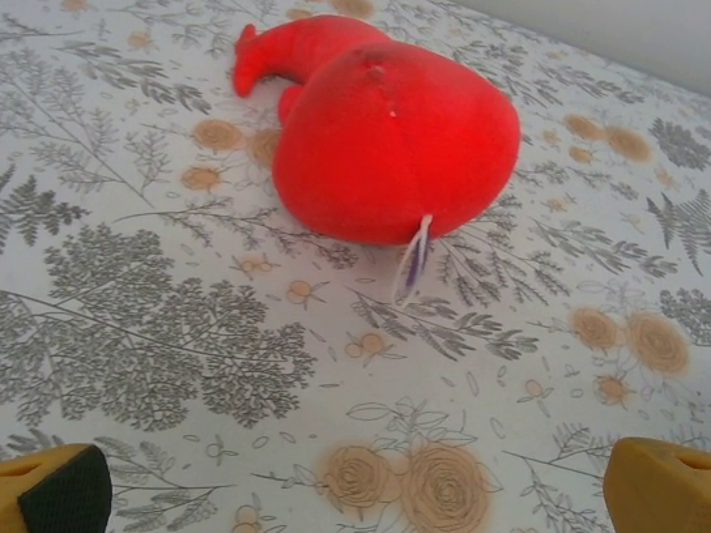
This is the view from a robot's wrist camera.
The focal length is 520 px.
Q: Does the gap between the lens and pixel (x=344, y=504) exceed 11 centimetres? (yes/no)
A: yes
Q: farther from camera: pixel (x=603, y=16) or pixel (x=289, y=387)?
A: Pixel (x=603, y=16) is deeper.
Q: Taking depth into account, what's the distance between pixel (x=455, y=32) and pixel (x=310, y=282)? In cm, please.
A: About 31.3 centimetres.
